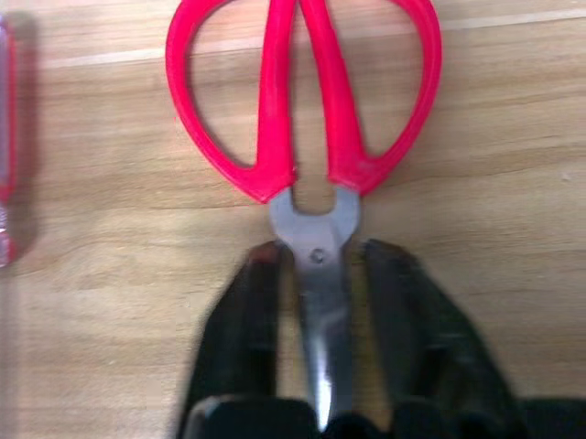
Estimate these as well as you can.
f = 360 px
Estimate how far from the lens the red-handled scissors @ [342, 119] is.

~11.2 centimeters.

Estimate how far from the lens point [38, 217] is.

~11.5 centimeters.

Estimate how far from the lens point [452, 228] is.

~10.8 centimeters.

Estimate how far from the lens point [524, 132] is.

~11.3 centimeters.

Estimate how far from the lens point [281, 96] is.

~11.4 centimeters.

Estimate how far from the lens point [55, 190] is.

~11.7 centimeters.

How far does point [562, 286] lie from the point of view of this shot?

~10.4 centimeters.

